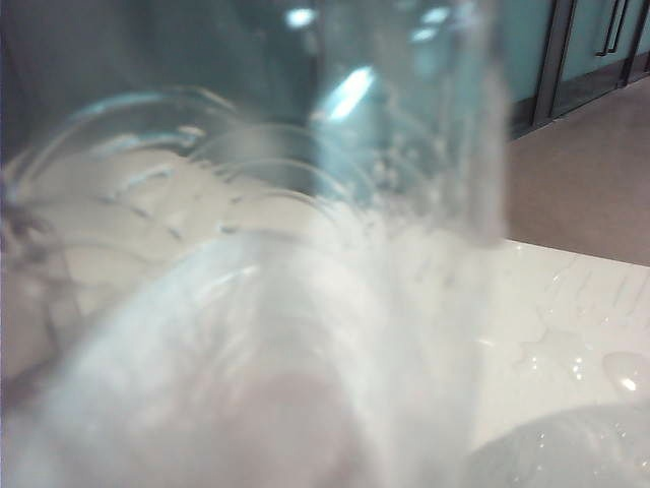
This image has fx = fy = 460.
Query: Depth order question: does point (x=600, y=268) come after point (x=518, y=443) going away from the camera? Write 1 for yes and 0 for no.
Result: 1
Query: What's the camera depth reading for point (x=631, y=344)?
Result: ~25.5 cm.
Query: Check if point (x=580, y=54) is closer to camera than point (x=541, y=228). Write 1 for yes and 0 for no.
Result: 0
Query: Which is at less depth: point (x=618, y=304) or point (x=516, y=101)?
Result: Point (x=618, y=304).
